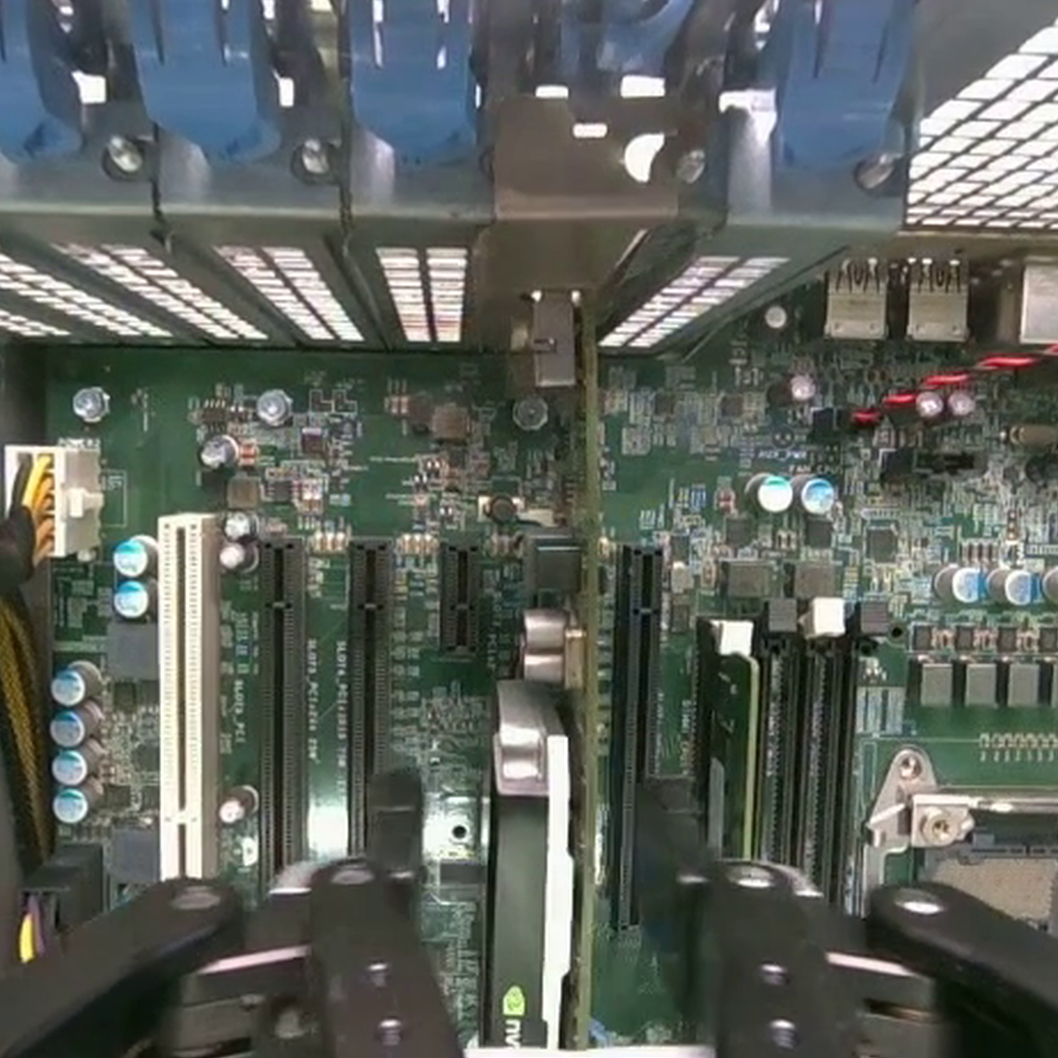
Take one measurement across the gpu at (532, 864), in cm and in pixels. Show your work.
Real span ≈ 1.3 cm
Endpoints: (490, 863), (573, 865)
Apparent span = sqrt((573 - 490)^2 + (865 - 863)^2) = 83 px
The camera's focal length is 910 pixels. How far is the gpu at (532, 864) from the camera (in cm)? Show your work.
Distance = focal length * real span / apparent span = 910 * 1.3 / 83 = 14.3 cm
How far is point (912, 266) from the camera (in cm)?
19.1
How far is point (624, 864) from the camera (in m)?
0.21
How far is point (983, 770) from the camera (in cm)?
21.4
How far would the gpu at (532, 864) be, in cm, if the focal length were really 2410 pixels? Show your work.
Distance = focal length * real span / apparent span = 2410 * 1.3 / 83 = 37.7 cm
